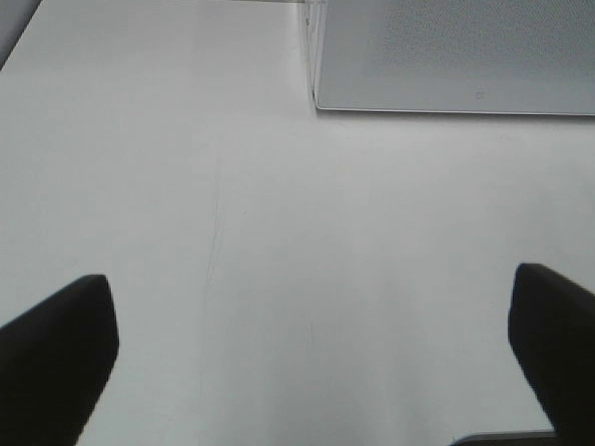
is the gripper right of the microwave located at (493,39)
Write 1 for yes and 0 for no.
0
Along the gripper's forward direction, how far do the fingertips have left to the microwave located at (493,39)?
Along the gripper's pointing direction, the microwave located at (493,39) lies ahead of the fingertips by 14.5 inches.
